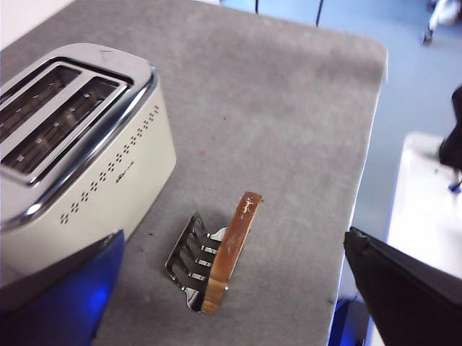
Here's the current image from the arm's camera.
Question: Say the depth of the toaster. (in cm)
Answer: ~31.5 cm

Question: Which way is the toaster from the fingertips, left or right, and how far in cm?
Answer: Left by 14.1 cm

